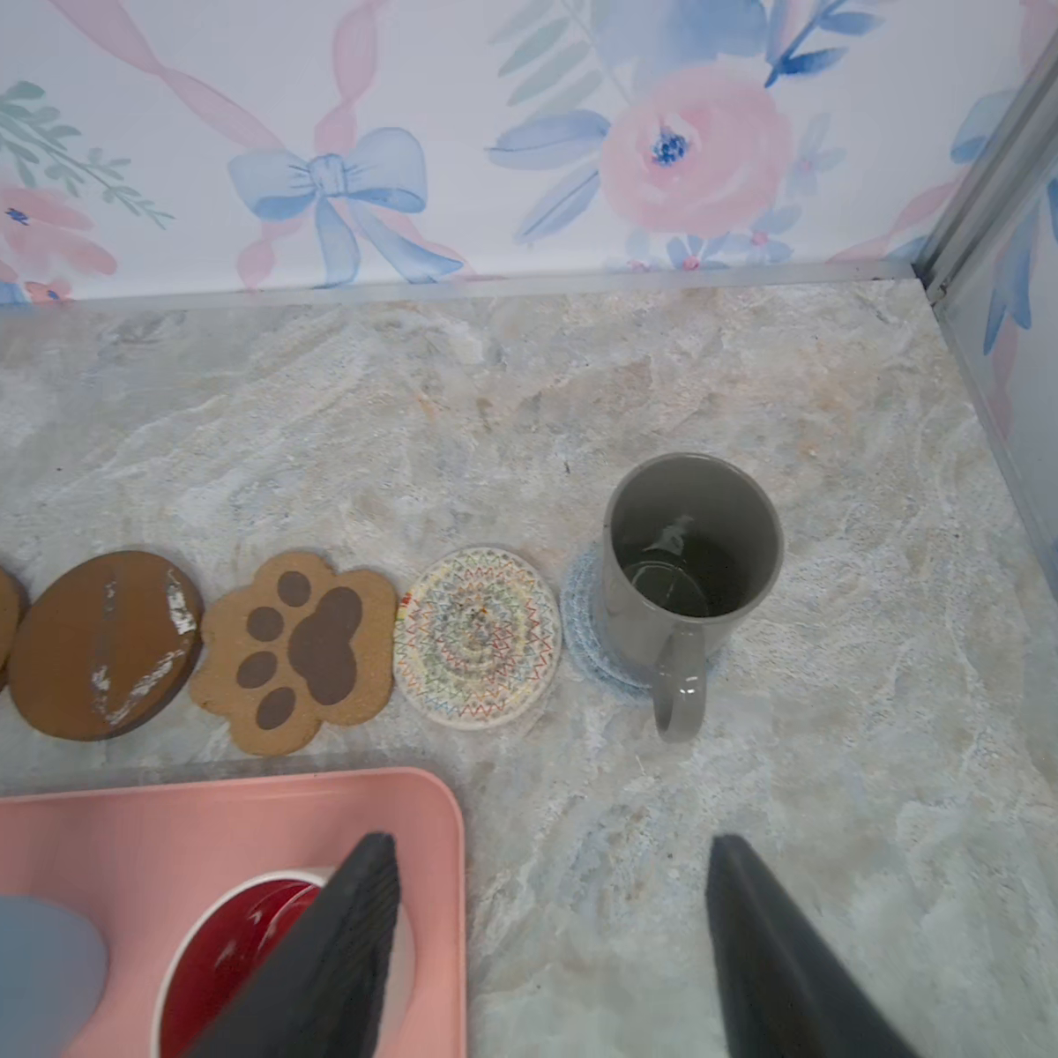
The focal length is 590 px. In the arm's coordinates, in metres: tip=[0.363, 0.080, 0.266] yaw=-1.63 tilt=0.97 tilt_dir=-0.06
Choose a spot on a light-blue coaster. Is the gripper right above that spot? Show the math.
Light-blue coaster: pixel (580, 602)
Where the gripper would land: (561, 876)
Error right in the image ≈ 0.012 m
Error up in the image ≈ 0.145 m
Image right, in the arm's axes = (cos(yaw), sin(yaw)) = (cos(-1.63), sin(-1.63)) = (-0.059, -0.998)
Image up, in the arm's axes = (-sin(yaw), cos(yaw)) = (0.998, -0.059)
Move = error right * image right + error up * image up = 0.012 * (-0.059, -0.998) + 0.145 * (0.998, -0.059) = (0.144, -0.021) m
Target = tip + move = (0.363, 0.080) + (0.144, -0.021) = (0.507, 0.059) m
Length of the move = sqrt(0.144^2 + (-0.021)^2) = 0.146 m
Lined up (within 0.02 m)? 0.146 >= 0.02, so no
